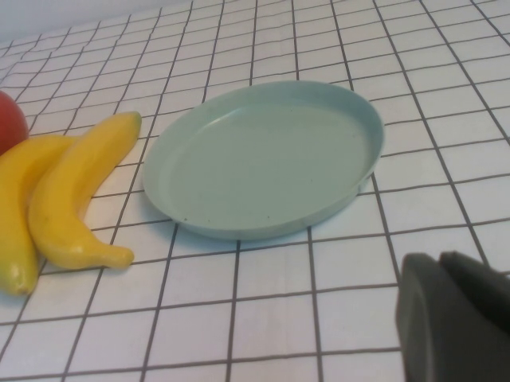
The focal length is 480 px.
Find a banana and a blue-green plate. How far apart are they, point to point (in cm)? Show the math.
Banana: pixel (64, 191), depth ≈ 37.5 cm
Blue-green plate: pixel (269, 158), depth ≈ 40.6 cm
Offset across the image ≈ 16.2 cm
Depth offset = 40.6 − 37.5 = 3.1 cm
Distance = √(offset across the image² + depth offset²) = √(16.2² + 3.1²) = 16.5 cm
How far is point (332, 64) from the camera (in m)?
0.52
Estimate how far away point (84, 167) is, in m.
0.40
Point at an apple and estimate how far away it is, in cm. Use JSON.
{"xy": [13, 122], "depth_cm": 45.1}
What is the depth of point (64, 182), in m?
0.38
